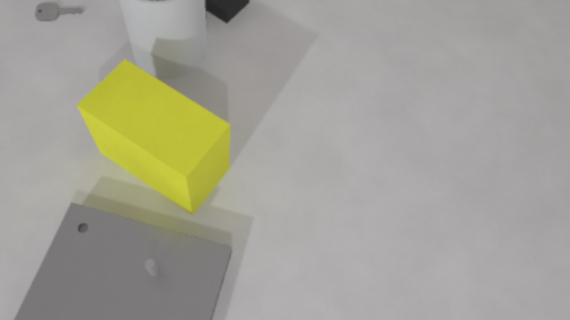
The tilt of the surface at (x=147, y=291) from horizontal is 0°.
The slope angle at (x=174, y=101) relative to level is 0°.
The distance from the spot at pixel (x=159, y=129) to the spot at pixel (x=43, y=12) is 10 in.
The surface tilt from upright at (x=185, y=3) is 1°.
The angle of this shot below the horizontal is 63°.
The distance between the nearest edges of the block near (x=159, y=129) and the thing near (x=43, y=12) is 6 in.
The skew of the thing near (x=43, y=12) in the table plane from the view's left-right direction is 7°.
